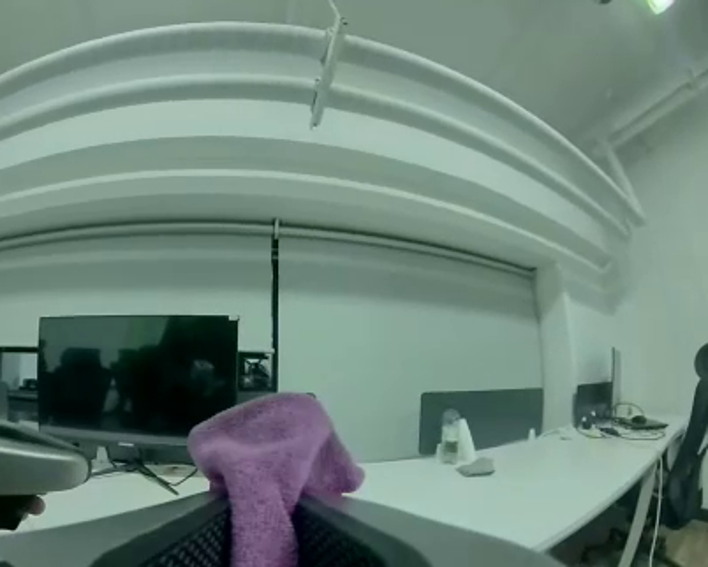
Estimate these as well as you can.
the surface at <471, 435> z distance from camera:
95.2 cm.
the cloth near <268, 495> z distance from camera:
7.0 cm.
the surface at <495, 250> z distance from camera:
170.7 cm.
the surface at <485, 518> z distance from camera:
43.5 cm.
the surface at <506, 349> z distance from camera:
157.9 cm.
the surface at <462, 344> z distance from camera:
144.8 cm.
